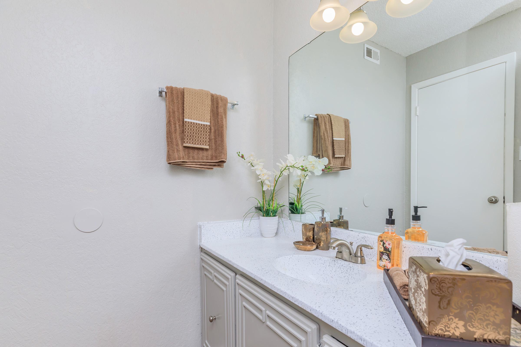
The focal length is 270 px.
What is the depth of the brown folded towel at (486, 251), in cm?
82.2
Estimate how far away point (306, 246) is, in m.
1.270
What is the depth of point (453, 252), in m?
0.550
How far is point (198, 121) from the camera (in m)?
1.393
